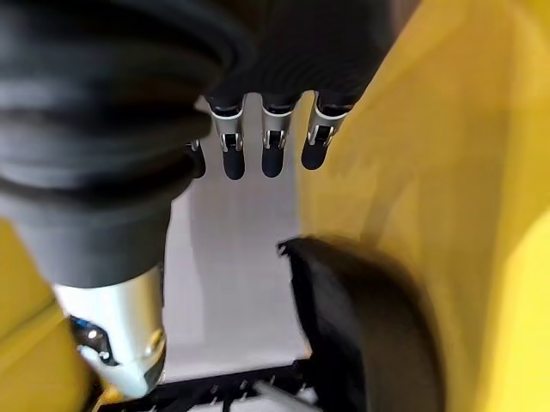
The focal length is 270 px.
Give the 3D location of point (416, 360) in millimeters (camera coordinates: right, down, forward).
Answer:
(78, 71, 137)

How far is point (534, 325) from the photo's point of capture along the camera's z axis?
10.0cm

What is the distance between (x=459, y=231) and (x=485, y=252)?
0.01 meters

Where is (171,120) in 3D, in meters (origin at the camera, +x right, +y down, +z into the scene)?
(-0.017, -0.019, 0.051)

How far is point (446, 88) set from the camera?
0.12 m

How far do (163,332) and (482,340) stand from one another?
0.437 ft

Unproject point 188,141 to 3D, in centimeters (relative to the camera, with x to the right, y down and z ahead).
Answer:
(-1.6, -1.7, 5.8)

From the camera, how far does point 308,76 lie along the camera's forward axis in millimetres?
76

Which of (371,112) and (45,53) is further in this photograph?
(371,112)

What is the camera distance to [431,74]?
125 millimetres

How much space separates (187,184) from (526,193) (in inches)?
4.47

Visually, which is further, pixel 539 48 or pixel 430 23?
pixel 430 23

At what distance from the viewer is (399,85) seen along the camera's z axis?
0.14m

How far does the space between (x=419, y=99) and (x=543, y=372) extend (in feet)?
0.41

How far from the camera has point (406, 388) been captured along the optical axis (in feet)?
0.43

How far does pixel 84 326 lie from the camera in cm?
7.1

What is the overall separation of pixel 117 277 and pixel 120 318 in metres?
0.01

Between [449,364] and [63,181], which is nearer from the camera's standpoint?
[63,181]

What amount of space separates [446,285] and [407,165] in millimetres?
65

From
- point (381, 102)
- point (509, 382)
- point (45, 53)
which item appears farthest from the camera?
point (381, 102)

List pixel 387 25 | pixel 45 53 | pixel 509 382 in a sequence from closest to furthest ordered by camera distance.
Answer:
pixel 45 53 < pixel 387 25 < pixel 509 382

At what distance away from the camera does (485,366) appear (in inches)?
4.69

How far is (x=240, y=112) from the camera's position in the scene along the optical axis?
0.14 m
